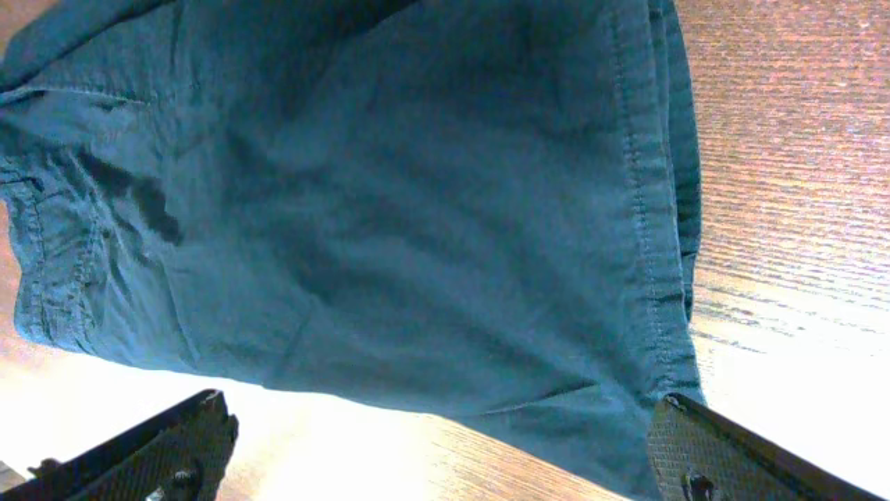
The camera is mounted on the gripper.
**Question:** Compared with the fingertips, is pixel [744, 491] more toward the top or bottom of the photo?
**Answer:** bottom

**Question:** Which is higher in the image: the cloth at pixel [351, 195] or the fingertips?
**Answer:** the cloth at pixel [351, 195]

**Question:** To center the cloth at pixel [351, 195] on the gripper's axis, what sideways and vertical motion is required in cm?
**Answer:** left by 4.3 / up by 0.6

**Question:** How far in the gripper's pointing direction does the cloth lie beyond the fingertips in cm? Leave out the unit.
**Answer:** 13.0

